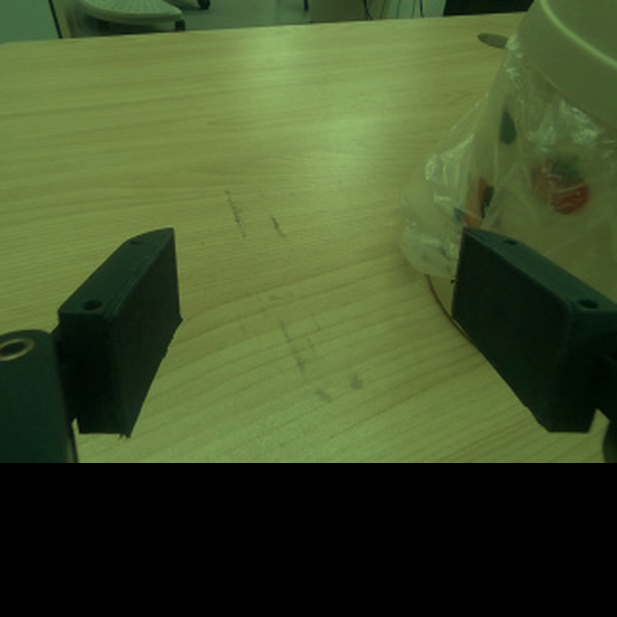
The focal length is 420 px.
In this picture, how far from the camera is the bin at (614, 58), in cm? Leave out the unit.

12.6

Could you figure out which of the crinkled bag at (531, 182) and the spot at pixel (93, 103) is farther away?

spot at pixel (93, 103)

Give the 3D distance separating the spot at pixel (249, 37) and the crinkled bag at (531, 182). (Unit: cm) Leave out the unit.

37.0

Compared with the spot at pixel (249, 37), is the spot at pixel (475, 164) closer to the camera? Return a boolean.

True

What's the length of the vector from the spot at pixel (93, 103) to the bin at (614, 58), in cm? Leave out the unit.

31.9

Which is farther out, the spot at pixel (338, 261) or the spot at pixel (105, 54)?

spot at pixel (105, 54)

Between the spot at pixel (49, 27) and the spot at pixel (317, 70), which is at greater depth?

spot at pixel (49, 27)

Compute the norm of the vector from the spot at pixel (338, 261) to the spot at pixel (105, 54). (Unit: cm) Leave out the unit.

30.4

